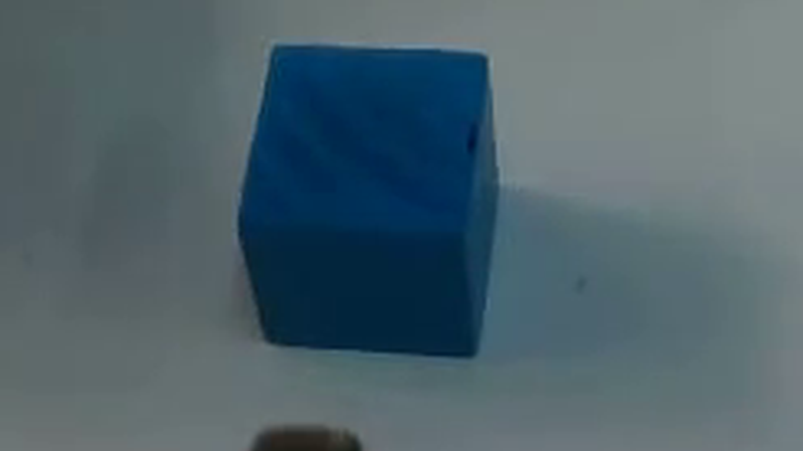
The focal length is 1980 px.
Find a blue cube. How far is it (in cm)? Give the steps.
Location: (367, 197)
Endpoints: (363, 349), (374, 49)
Span in the image = sqrt((374 - 363)^2 + (349 - 49)^2) = 300 px
Physical span ≈ 6.8 cm
Depth = focal length * physical span / span in the image = 1980 * 6.8 / 300 = 44.9 cm
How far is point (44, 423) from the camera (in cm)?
44.3
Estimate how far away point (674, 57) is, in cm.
50.2
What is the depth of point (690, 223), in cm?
46.8
